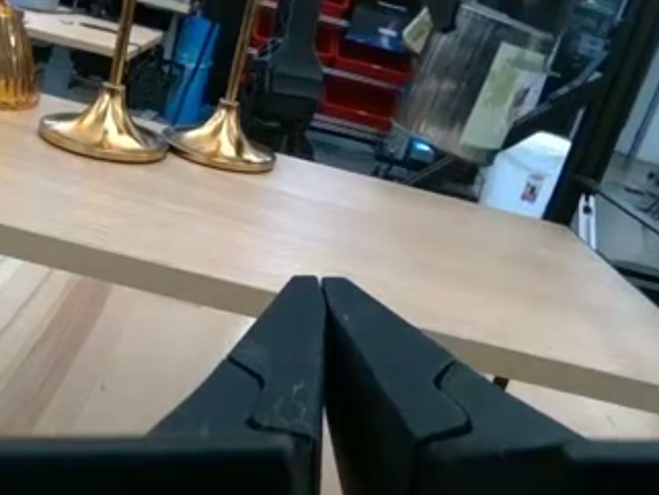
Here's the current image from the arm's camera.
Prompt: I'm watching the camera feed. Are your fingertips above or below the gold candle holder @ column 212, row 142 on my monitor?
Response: below

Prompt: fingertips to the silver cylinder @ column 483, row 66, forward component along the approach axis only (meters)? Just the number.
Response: 0.344

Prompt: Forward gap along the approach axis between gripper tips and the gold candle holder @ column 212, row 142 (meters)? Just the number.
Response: 0.259

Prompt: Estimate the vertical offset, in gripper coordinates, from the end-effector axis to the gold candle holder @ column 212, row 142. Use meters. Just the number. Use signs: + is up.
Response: -0.042

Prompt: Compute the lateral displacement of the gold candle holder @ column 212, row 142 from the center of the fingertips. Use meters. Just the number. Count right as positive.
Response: -0.039

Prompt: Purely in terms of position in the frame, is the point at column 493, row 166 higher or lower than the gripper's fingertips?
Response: higher

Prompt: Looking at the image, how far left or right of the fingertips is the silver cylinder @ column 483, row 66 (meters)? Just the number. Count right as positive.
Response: 0.134

